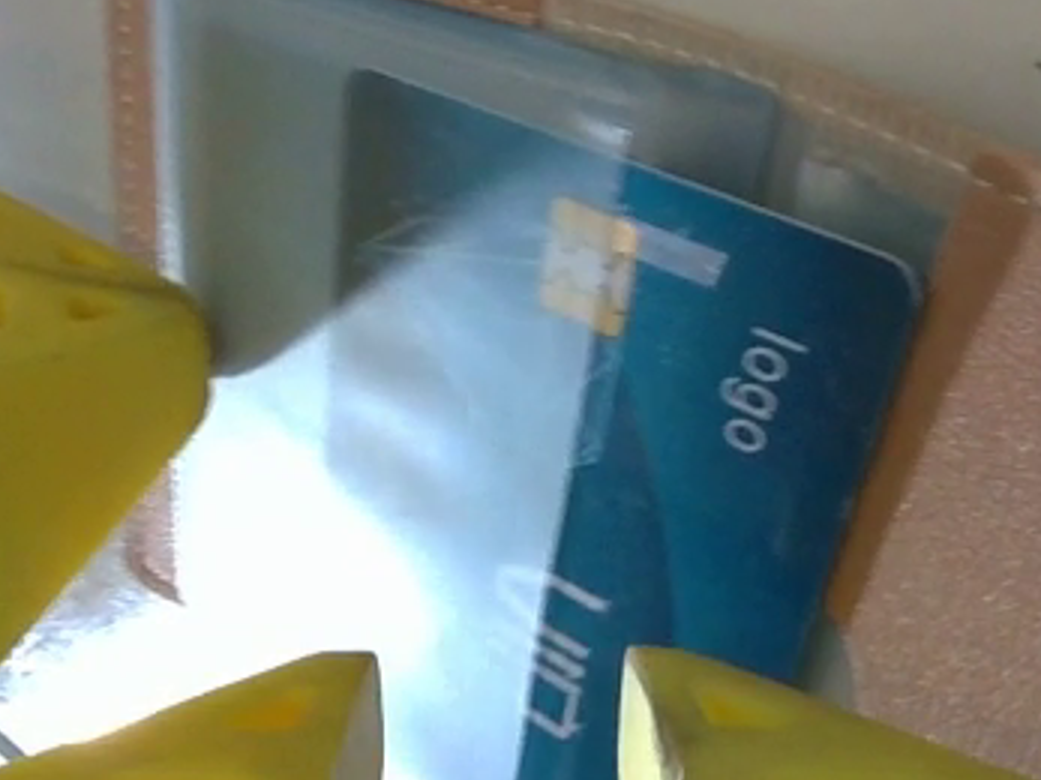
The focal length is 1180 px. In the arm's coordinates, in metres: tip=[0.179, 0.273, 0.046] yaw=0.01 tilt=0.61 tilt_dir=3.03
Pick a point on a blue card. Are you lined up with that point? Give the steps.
Blue card: pixel (703, 439)
Spot straight below the gripper: (641, 568)
Error right in the picture ≈ 0.004 m
Error up in the picture ≈ 0.015 m
Picture right, in the arm's axes = (cos(yaw), sin(yaw)) = (cos(0.01), sin(0.01)) = (1.000, 0.010)
Picture up, in the arm's axes = (-sin(yaw), cos(yaw)) = (-0.010, 1.000)
Move = error right × picture right + error up × picture up = 0.004 × (1.000, 0.010) + 0.015 × (-0.010, 1.000) = (0.004, 0.015) m
New position = tip + move = (0.179, 0.273) + (0.004, 0.015) = (0.183, 0.288) m
Length of the move = √(0.004² + 0.015²) = 0.016 m
Lined up (within 0.02 m)? 0.016 < 0.02, so yes
